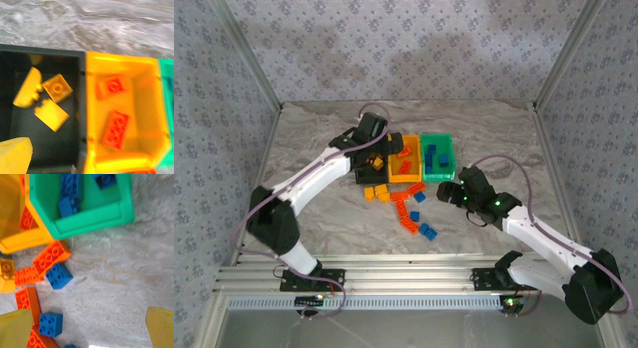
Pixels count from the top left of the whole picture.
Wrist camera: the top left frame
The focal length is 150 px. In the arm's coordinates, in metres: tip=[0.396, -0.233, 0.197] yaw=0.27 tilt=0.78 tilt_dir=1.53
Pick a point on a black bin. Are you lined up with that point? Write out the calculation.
Black bin: pixel (2, 58)
Spot straight below the gripper: (83, 140)
Offset right in the picture ~ -0.110 m
Offset up in the picture ~ 0.102 m
Picture right, in the arm's axes = (cos(yaw), sin(yaw)) = (cos(0.27), sin(0.27)) = (0.964, 0.267)
Picture up, in the arm's axes = (-sin(yaw), cos(yaw)) = (-0.267, 0.964)
Move = offset right * picture right + offset up * picture up = -0.110 * (0.964, 0.267) + 0.102 * (-0.267, 0.964) = (-0.133, 0.069) m
New position = tip + move = (0.396, -0.233) + (-0.133, 0.069) = (0.263, -0.164) m
Distance to move = sqrt((-0.133)**2 + 0.069**2) = 0.150 m
Lined up (within 0.02 m)? 0.150 >= 0.02, so no
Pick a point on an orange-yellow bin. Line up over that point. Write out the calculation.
Orange-yellow bin: pixel (91, 112)
Spot straight below the gripper: (83, 140)
Offset right in the picture ~ 0.010 m
Offset up in the picture ~ 0.035 m
Picture right, in the arm's axes = (cos(yaw), sin(yaw)) = (cos(0.27), sin(0.27)) = (0.964, 0.267)
Picture up, in the arm's axes = (-sin(yaw), cos(yaw)) = (-0.267, 0.964)
Move = offset right * picture right + offset up * picture up = 0.010 * (0.964, 0.267) + 0.035 * (-0.267, 0.964) = (0.000, 0.036) m
New position = tip + move = (0.396, -0.233) + (0.000, 0.036) = (0.396, -0.197) m
Distance to move = sqrt(0.000**2 + 0.036**2) = 0.036 m
Lined up before moving (within 0.02 m)? 0.036 >= 0.02, so no
